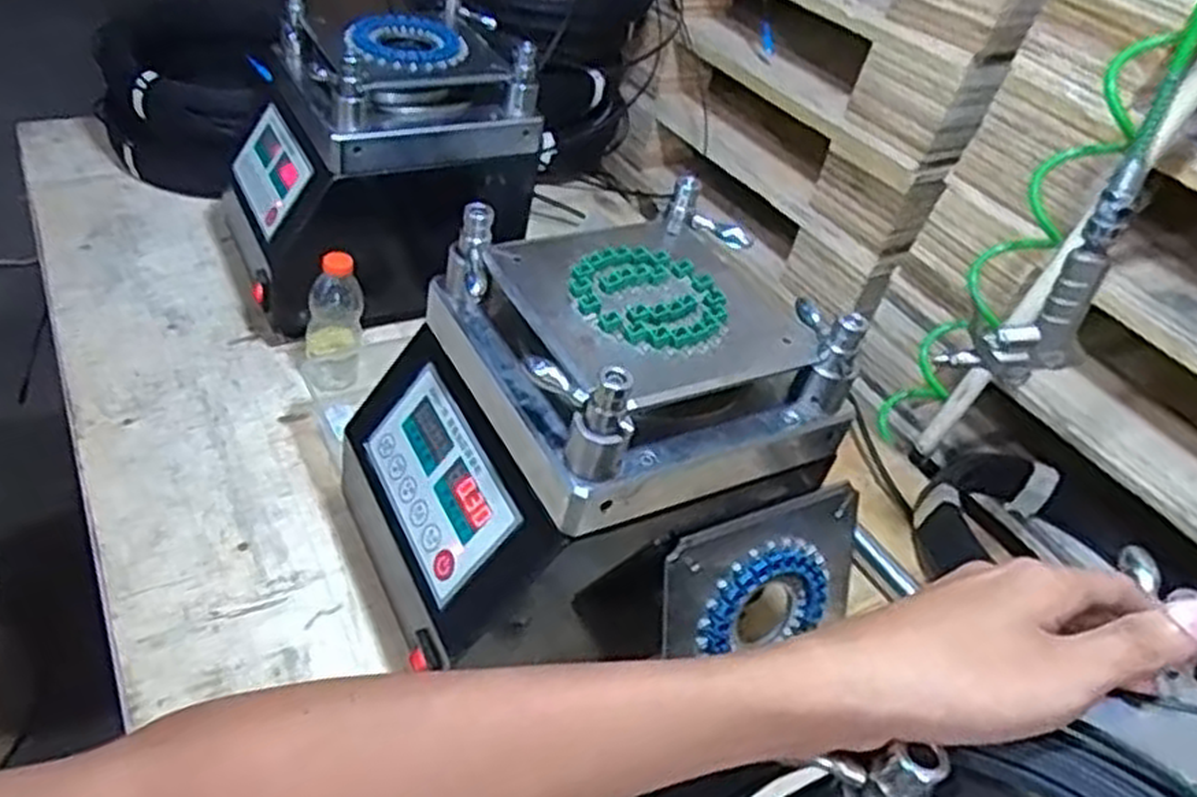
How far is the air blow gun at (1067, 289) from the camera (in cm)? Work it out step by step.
Opposite edges: (1143, 158), (941, 366)
Actual size ~ 20.0 cm
Size in the image = sqrt((1143 - 941)**2 + (366 - 158)**2) = 290 px
Focal length ~ 860 px
Distance = focal length * actual size / size in the image = 860 * 20.0 / 290 = 59.3 cm
